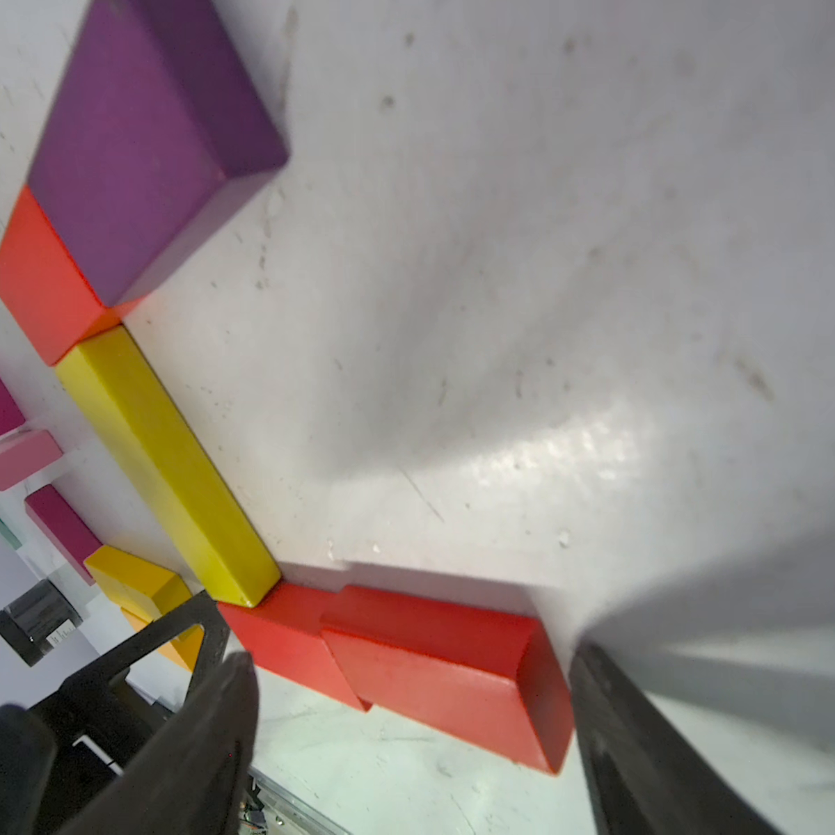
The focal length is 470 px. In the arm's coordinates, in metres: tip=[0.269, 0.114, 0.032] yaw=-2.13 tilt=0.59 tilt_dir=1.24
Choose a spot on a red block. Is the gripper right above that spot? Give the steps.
Red block: at (462, 668)
Going straight down, the gripper lands at: (444, 624)
Gap right in the image: about 0.007 m
Gap up in the image: about -0.002 m
Image right, in the arm's axes = (cos(yaw), sin(yaw)) = (cos(-2.13), sin(-2.13)) = (-0.531, -0.848)
Image up, in the arm's axes = (-sin(yaw), cos(yaw)) = (0.848, -0.531)
Move = gap right * image right + gap up * image up = 0.007 * (-0.531, -0.848) + (-0.002) * (0.848, -0.531) = (-0.005, -0.005) m
Goal = tip + move = (0.269, 0.114) + (-0.005, -0.005) = (0.264, 0.109) m
Distance to move = sqrt((-0.005)^2 + (-0.005)^2) = 0.007 m
Lined up (within 0.02 m)? 0.007 < 0.02, so yes
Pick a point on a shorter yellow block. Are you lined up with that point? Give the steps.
Shorter yellow block: at (137, 584)
Going straight down, the gripper lands at: (444, 624)
Gap right in the image: about -0.168 m
Gap up in the image: about -0.104 m (measured in the arm's xy plane; from this camera angle, the point appears above the landing spot)
Image right, in the arm's axes = (cos(yaw), sin(yaw)) = (cos(-2.13), sin(-2.13)) = (-0.531, -0.848)
Image up, in the arm's axes = (-sin(yaw), cos(yaw)) = (0.848, -0.531)
Move = gap right * image right + gap up * image up = -0.168 * (-0.531, -0.848) + (-0.104) * (0.848, -0.531) = (0.001, 0.198) m
Goal = tip + move = (0.269, 0.114) + (0.001, 0.198) = (0.270, 0.312) m
Distance to move = sqrt(0.001^2 + 0.198^2) = 0.198 m
Lined up (within 0.02 m)? 0.198 >= 0.02, so no
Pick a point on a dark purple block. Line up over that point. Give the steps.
Dark purple block: at (161, 146)
Going straight down, the gripper lands at: (444, 624)
Gap right in the image: about -0.048 m
Gap up in the image: about 0.086 m
Image right, in the arm's axes = (cos(yaw), sin(yaw)) = (cos(-2.13), sin(-2.13)) = (-0.531, -0.848)
Image up, in the arm's axes = (-sin(yaw), cos(yaw)) = (0.848, -0.531)
Move = gap right * image right + gap up * image up = -0.048 * (-0.531, -0.848) + 0.086 * (0.848, -0.531) = (0.098, -0.005) m
Goal = tip + move = (0.269, 0.114) + (0.098, -0.005) = (0.367, 0.109) m
Distance to move = sqrt(0.098^2 + (-0.005)^2) = 0.098 m
Already lined up (within 0.02 m)? 0.098 >= 0.02, so no
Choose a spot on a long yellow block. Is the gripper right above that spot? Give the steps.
Long yellow block: at (105, 372)
Going straight down, the gripper lands at: (444, 624)
Gap right in the image: about -0.106 m
Gap up in the image: about 0.029 m
Image right, in the arm's axes = (cos(yaw), sin(yaw)) = (cos(-2.13), sin(-2.13)) = (-0.531, -0.848)
Image up, in the arm's axes = (-sin(yaw), cos(yaw)) = (0.848, -0.531)
Move = gap right * image right + gap up * image up = -0.106 * (-0.531, -0.848) + 0.029 * (0.848, -0.531) = (0.081, 0.074) m
Goal = tip + move = (0.269, 0.114) + (0.081, 0.074) = (0.350, 0.188) m
Distance to move = sqrt(0.081^2 + 0.074^2) = 0.110 m
Lined up (within 0.02 m)? 0.110 >= 0.02, so no
